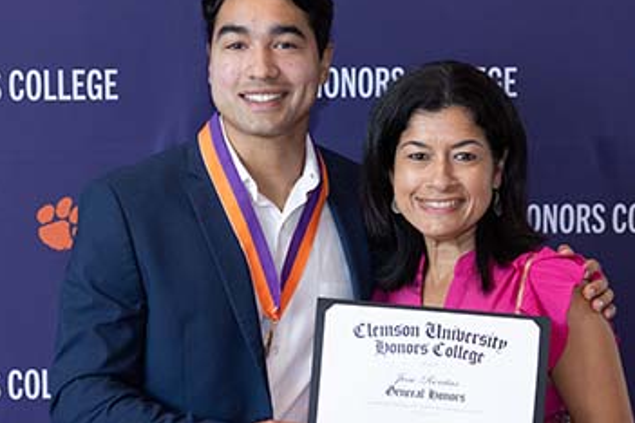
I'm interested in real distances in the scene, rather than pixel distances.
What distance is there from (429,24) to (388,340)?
1.34 m

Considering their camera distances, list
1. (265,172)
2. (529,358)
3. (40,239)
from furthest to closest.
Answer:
1. (40,239)
2. (265,172)
3. (529,358)

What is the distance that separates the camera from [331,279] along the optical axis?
2.07 m

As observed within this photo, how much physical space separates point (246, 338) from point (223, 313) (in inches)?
2.5

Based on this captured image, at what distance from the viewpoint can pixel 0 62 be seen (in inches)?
109

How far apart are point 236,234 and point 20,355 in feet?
3.72

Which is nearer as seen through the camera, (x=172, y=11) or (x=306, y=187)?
(x=306, y=187)

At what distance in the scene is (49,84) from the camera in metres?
2.80

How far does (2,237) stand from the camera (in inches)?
111

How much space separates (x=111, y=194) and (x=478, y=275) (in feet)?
2.21

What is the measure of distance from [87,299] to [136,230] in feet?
0.50

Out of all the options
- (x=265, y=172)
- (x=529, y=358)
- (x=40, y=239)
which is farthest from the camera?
(x=40, y=239)

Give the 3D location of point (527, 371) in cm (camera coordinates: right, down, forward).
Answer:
(34, 26, 177)

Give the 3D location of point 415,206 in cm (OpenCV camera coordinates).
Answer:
(17, -1, 194)

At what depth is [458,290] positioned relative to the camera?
1.95 m

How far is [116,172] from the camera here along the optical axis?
6.52 feet

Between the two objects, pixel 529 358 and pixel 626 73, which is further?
pixel 626 73

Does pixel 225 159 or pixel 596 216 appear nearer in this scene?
pixel 225 159

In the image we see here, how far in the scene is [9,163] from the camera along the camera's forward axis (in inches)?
110

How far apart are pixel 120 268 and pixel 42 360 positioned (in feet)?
3.48

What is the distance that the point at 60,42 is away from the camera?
280 centimetres

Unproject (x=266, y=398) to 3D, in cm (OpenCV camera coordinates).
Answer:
(-9, 33, 192)

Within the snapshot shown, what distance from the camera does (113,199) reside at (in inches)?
76.0
